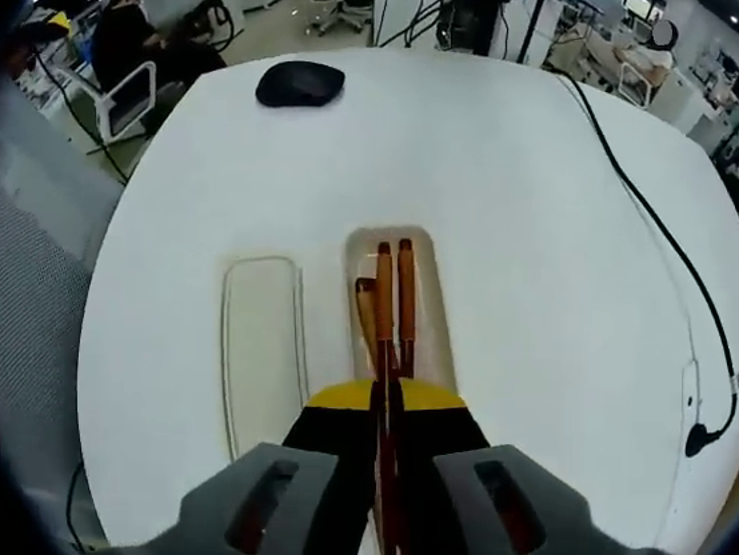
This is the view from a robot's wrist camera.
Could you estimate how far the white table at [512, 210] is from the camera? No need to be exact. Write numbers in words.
Nineteen centimetres.
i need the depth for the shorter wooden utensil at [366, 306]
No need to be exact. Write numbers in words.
Sixteen centimetres.
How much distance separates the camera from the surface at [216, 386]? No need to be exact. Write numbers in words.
Fifteen centimetres.
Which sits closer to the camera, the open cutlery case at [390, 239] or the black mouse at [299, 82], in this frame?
The open cutlery case.
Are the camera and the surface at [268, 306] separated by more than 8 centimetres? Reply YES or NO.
YES.
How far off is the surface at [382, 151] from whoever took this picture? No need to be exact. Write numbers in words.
Twenty-one centimetres.
